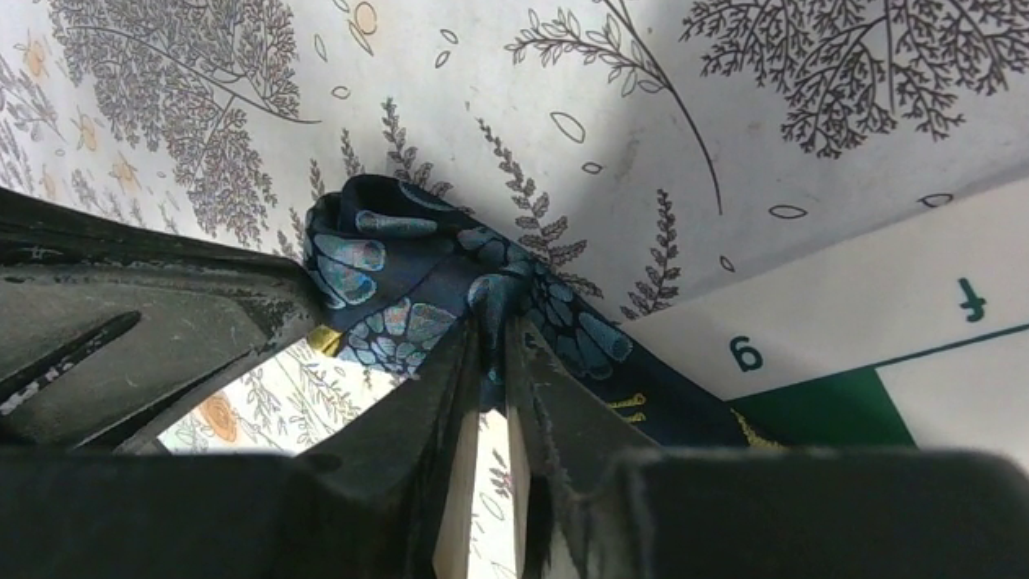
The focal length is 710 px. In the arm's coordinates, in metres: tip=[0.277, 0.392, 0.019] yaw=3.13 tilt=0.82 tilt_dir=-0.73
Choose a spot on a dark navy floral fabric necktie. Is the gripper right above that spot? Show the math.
Dark navy floral fabric necktie: at (415, 269)
Going straight down, the gripper lands at: (492, 332)
Gap right in the image: about -0.016 m
Gap up in the image: about 0.012 m
Image right, in the arm's axes = (cos(yaw), sin(yaw)) = (cos(3.13), sin(3.13)) = (-1.000, 0.012)
Image up, in the arm's axes = (-sin(yaw), cos(yaw)) = (-0.012, -1.000)
Move = gap right * image right + gap up * image up = -0.016 * (-1.000, 0.012) + 0.012 * (-0.012, -1.000) = (0.016, -0.012) m
New position = tip + move = (0.277, 0.392) + (0.016, -0.012) = (0.293, 0.380) m
Distance to move = sqrt(0.016^2 + (-0.012)^2) = 0.02000 m
Lined up (within 0.02 m)? 0.02000 >= 0.02, so no
